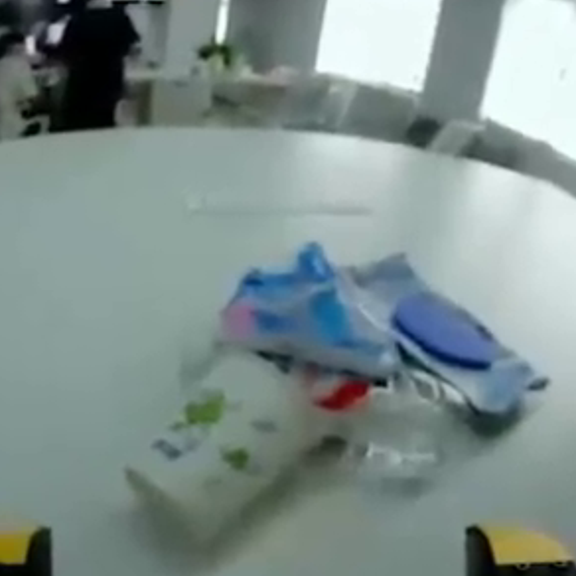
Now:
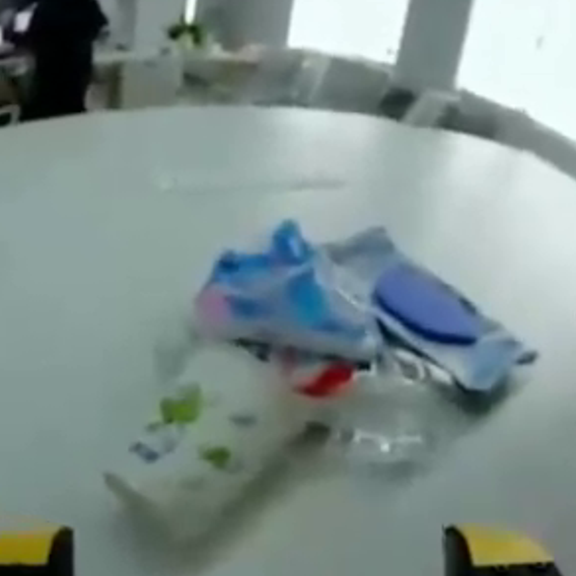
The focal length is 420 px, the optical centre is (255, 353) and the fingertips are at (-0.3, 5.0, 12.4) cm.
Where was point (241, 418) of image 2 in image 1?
[262, 423]
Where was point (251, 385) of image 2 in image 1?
[273, 394]
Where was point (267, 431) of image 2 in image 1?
[286, 438]
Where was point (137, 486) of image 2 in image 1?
[158, 482]
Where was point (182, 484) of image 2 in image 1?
[202, 482]
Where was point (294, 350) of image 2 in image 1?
[315, 365]
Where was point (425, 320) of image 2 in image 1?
[441, 344]
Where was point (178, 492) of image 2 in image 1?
[198, 490]
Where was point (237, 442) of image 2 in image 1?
[257, 446]
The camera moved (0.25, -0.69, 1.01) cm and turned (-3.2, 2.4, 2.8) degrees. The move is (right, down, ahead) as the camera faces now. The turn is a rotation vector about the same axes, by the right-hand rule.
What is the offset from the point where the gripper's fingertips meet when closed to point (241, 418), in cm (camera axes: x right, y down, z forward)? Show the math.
Same point in image 1: (262, 423)
Lens distortion: small
With the camera's turn undone = (262, 423) rotated by (3.2, -2.4, -2.8) degrees = (247, 399)
Disparity in y = 399 - 418 = -19 px
Pixels from centre = 399 - 353 = 46 px
Depth = (focal length * move down - pixels from centre * move ahead) / disparity = (420 * (-0.69) - 46 * 1.01) / (-19) = (-289.8 - 46.46) / (-19) = -336.26 / (-19) = 17.7 cm
Right of the camera = (x - centre x) * depth / focal length = (241 - 255) * 17.7 / 420 = -0.6 cm
Down from the camera = (y - centre y) * depth / focal length = (418 - 353) * 17.7 / 420 = 2.7 cm
From the fingertips = (right, down, depth) - fingertips = (-0.6, 2.7, 17.7) - (-0.3, 5.0, 12.4) = (-0.3, -2.3, 5.3) cm
Between the fingers? no
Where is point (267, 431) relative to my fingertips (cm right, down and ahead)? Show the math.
Same point in image 1: (286, 438)
Lens distortion: small
With the camera's turn undone = (286, 438) rotated by (3.2, -2.4, -2.8) degrees = (272, 413)
Disparity in y = 413 - 431 = -18 px
Pixels from centre = 413 - 353 = 60 px
Depth = (focal length * move down - pixels from centre * move ahead) / disparity = (420 * (-0.69) - 60 * 1.01) / (-18) = (-289.8 - 60.6) / (-18) = -350.4 / (-18) = 19.5 cm
Right of the camera = (x - centre x) * depth / focal length = (267 - 255) * 19.5 / 420 = 0.6 cm
Down from the camera = (y - centre y) * depth / focal length = (431 - 353) * 19.5 / 420 = 3.6 cm
From the fingertips = (right, down, depth) - fingertips = (0.6, 3.6, 19.5) - (-0.3, 5.0, 12.4) = (0.9, -1.4, 7.1) cm
Between the fingers? no
